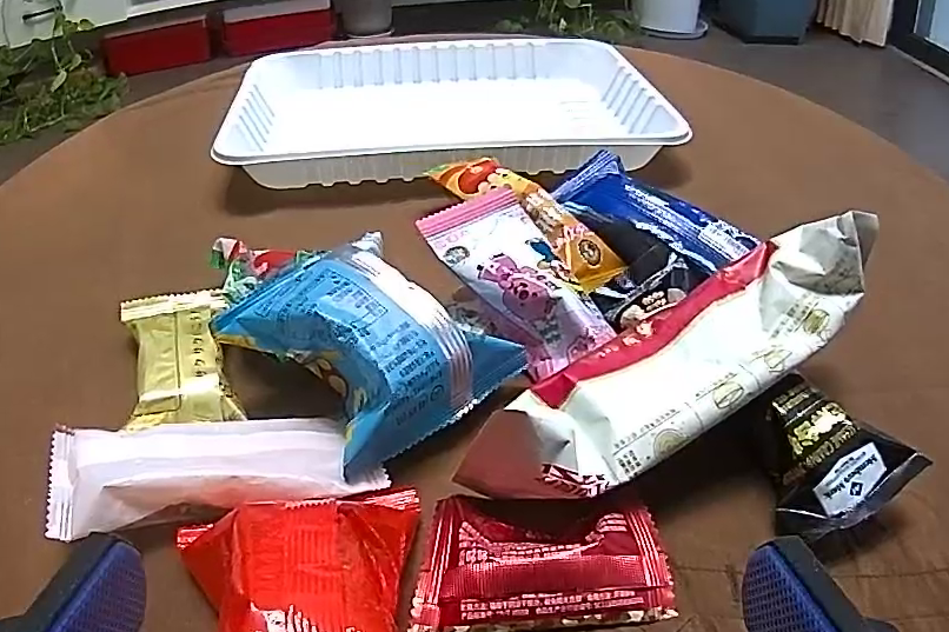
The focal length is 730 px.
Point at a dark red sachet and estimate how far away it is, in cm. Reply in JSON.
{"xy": [543, 565], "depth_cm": 21.7}
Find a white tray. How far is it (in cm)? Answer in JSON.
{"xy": [455, 106], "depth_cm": 52.8}
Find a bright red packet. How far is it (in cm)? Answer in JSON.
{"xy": [313, 630], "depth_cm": 15.1}
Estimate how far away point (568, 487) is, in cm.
22.4
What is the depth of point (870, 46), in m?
2.320
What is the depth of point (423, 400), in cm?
25.2
